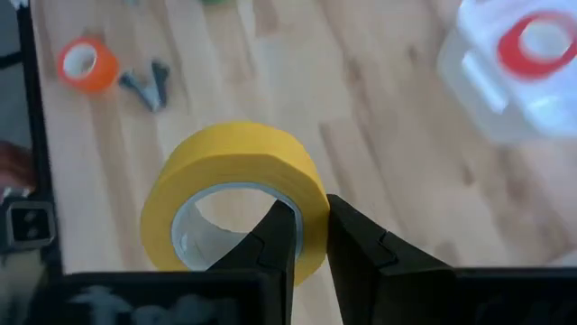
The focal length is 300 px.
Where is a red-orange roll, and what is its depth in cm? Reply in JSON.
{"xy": [87, 60], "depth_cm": 35.7}
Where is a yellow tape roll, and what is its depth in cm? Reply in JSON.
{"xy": [239, 152], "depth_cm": 8.6}
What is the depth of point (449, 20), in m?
0.330
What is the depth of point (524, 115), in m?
0.229
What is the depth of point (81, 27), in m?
0.384
